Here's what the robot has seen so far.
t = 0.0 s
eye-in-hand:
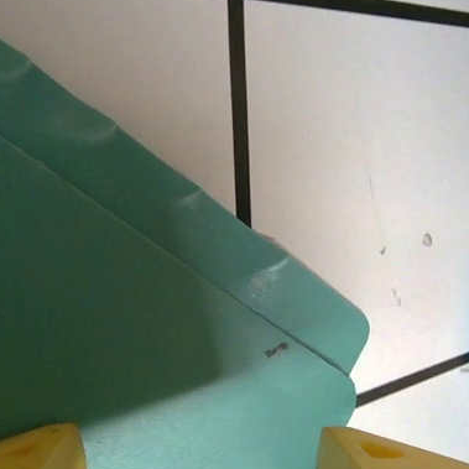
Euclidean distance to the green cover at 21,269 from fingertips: 47 mm
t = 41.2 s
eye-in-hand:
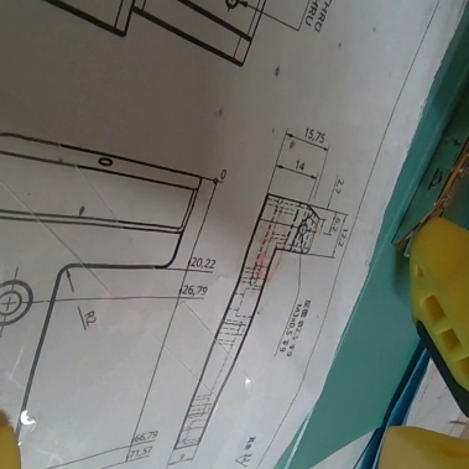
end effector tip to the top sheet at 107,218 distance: 47 mm
